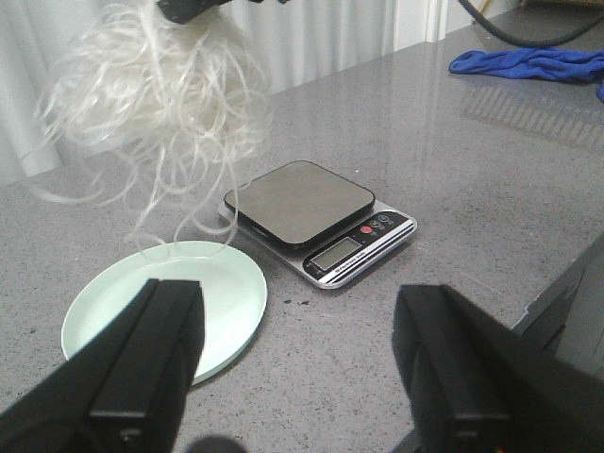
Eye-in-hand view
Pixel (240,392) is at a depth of 37.0 centimeters.
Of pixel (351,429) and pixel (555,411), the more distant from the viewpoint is pixel (351,429).
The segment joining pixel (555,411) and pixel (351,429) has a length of 30.2 centimeters.
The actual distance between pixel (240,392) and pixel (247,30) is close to 68.2 centimeters.
